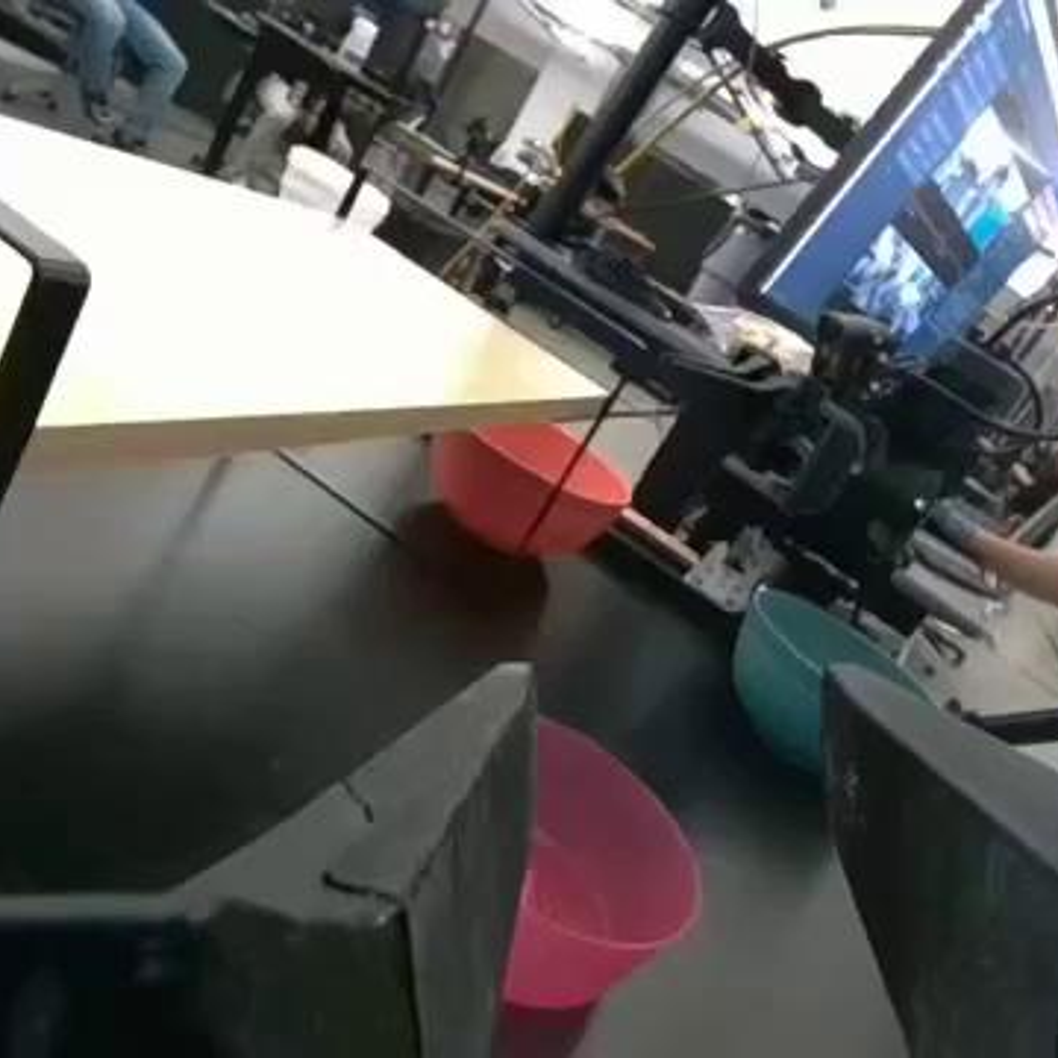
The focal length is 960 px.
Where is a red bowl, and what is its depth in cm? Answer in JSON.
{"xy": [498, 465], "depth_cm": 60.4}
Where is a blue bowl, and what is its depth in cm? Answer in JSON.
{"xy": [777, 650], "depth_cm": 58.3}
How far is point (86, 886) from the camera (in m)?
0.26
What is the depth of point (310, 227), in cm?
47.4
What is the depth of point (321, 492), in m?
0.57
